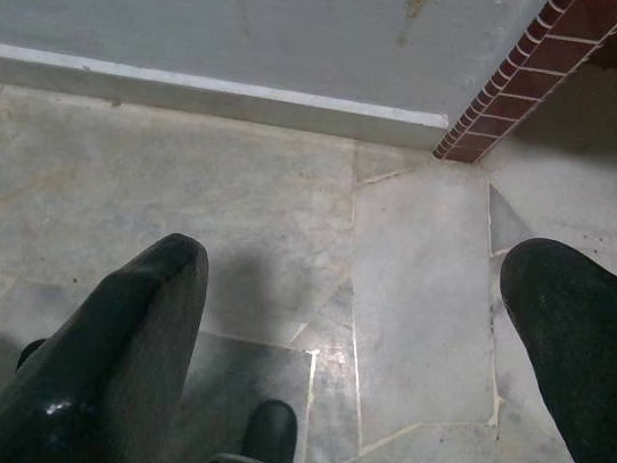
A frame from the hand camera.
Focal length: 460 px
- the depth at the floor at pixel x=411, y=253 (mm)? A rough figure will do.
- Approximately 683 mm.
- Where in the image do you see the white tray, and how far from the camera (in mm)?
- I don't see a white tray.
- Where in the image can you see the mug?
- There isn't a mug in this view.
